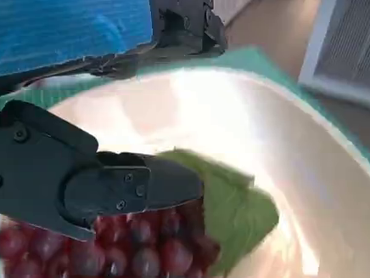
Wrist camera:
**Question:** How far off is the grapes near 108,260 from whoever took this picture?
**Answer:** About 7.6 inches.

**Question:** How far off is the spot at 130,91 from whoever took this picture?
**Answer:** About 12.2 inches.

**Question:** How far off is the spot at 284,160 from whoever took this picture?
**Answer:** About 11.6 inches.

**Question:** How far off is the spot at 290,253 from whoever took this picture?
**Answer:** About 9.6 inches.

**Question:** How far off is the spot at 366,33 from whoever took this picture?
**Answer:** About 47.5 inches.

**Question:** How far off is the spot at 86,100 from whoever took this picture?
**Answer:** About 11.4 inches.

